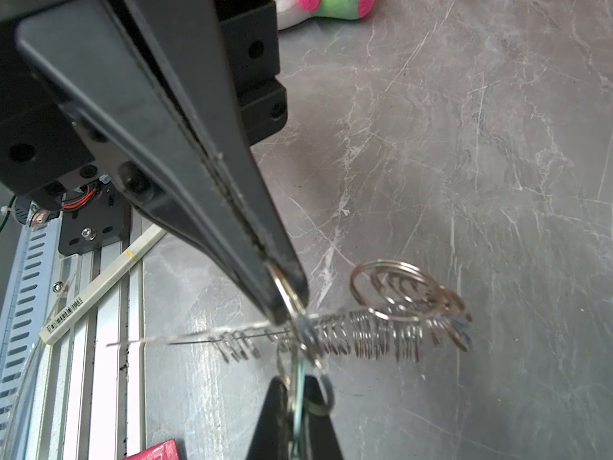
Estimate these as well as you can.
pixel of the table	(x=545, y=176)
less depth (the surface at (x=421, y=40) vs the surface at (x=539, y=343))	The surface at (x=539, y=343)
